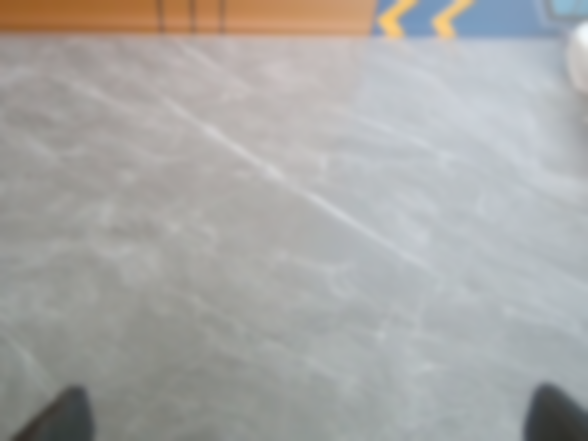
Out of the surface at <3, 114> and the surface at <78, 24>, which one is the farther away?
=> The surface at <78, 24>
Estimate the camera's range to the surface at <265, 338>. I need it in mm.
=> 300 mm
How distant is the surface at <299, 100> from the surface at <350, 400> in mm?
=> 274 mm
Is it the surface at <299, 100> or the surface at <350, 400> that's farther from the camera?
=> The surface at <299, 100>
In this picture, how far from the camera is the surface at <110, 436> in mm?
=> 260 mm
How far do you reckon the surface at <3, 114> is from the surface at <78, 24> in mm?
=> 171 mm
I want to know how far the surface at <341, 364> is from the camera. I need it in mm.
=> 296 mm
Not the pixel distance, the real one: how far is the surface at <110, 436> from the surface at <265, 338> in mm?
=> 95 mm
